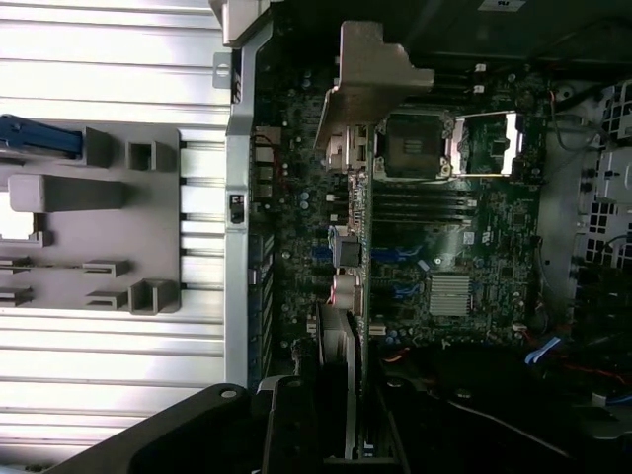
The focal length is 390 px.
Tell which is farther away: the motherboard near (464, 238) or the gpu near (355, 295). Ranking the motherboard near (464, 238) and the gpu near (355, 295) by depth, the farther comes out as the motherboard.
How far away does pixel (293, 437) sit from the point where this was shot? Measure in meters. From the viewpoint of this photo, pixel (293, 437) is 0.080 meters away.
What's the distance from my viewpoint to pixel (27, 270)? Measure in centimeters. The depth of pixel (27, 270) is 43.0 centimeters.
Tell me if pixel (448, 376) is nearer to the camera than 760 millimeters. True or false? true
